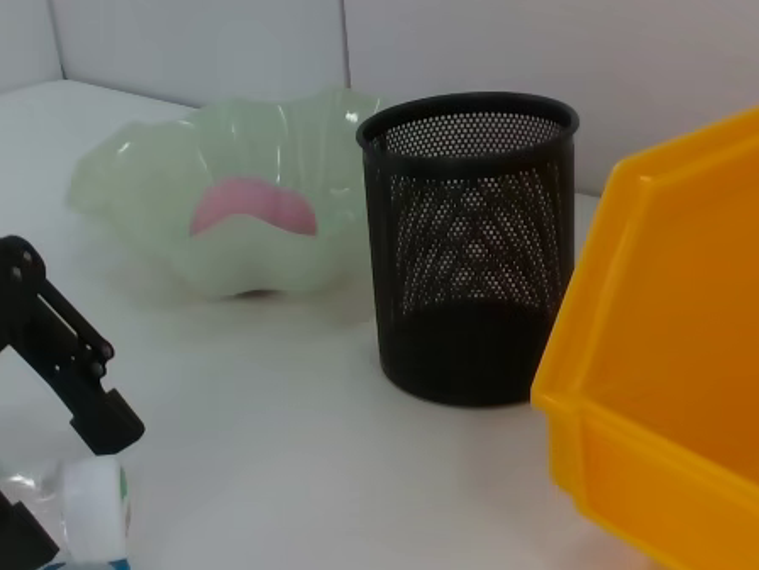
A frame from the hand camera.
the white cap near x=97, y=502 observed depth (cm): 31.4
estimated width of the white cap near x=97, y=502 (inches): 0.8
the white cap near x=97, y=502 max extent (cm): 3.1
